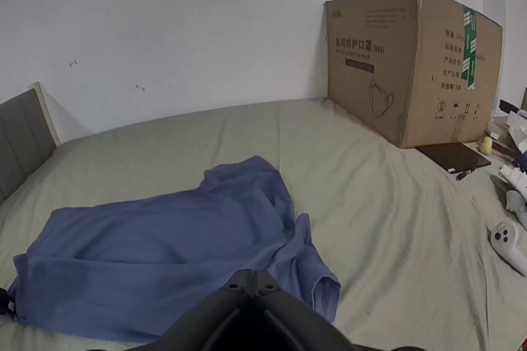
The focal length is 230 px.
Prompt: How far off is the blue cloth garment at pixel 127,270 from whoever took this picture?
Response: 13.2 inches

